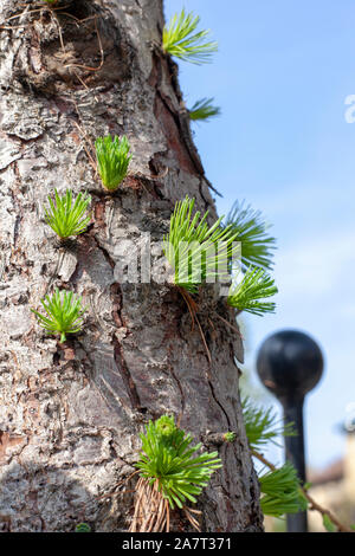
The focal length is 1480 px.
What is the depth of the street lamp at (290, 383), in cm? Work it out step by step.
Edges: (290, 329), (290, 532)
True size ≈ 29.4 cm
Size in the image = 532 − 329 = 203 px
Distance from the camera = focal length × true size / size in the image = 1480 × 29.4 / 203 = 214.3 cm
